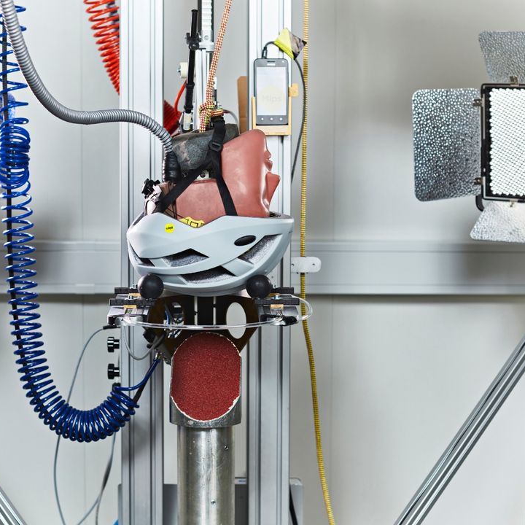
1. I want to know how far the transparent plastic ring is from the camera. Use m. Tell me briefly.
It's 1.50m away.
2. Does the red sandpaper disc lie beyond 1m of the camera?
Yes.
3. What is the Euclidean distance between the white bicycle helmet at 208,250 and the surface at 402,9 (m)? Tell me briefly.
That's roughly 1.17m.
4. Estimate how far from the lens the white bicycle helmet is. Use m. Tell me briefly.
1.49m or so.
5. Identify whichever of the surface at 402,9 and the smartphone lies farther from the camera. Tell me briefly.
The surface at 402,9, it's more distant.
6. Estimate depth: the surface at 184,259. Use m. Tell me briefly.
1.51m, roughly.
7. Looking at this photo, is the surface at 491,448 or the surface at 273,26 farther from where the picture was taken? Tell me briefly.
Farther: the surface at 491,448
